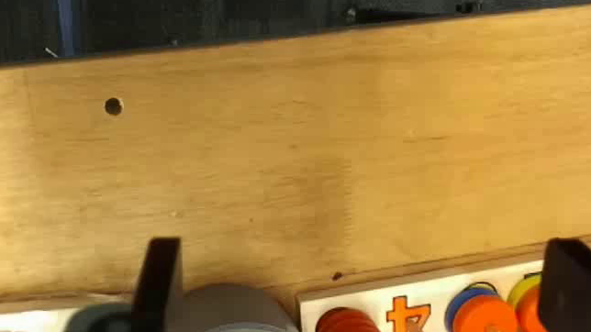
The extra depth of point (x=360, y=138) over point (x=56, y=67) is 57 millimeters.
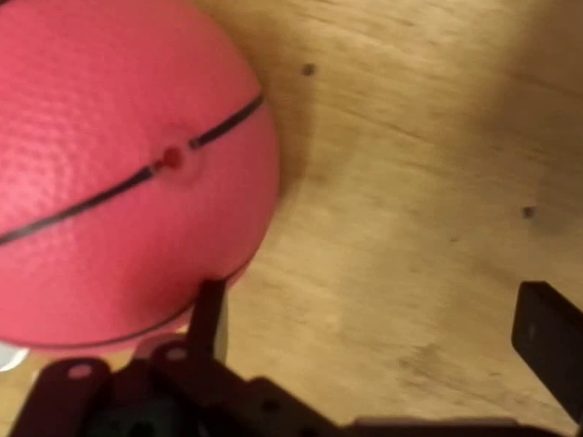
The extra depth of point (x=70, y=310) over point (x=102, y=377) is 33 millimeters.
